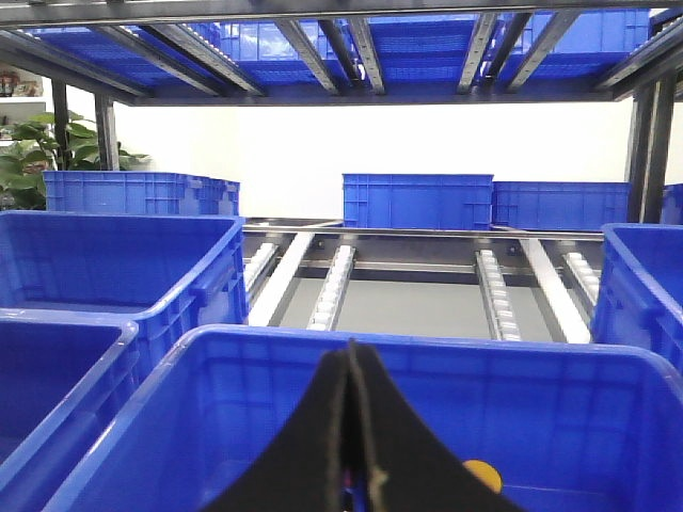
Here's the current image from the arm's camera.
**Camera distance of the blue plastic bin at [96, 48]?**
1.662 meters

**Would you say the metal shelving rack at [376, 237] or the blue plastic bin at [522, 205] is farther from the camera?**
The blue plastic bin

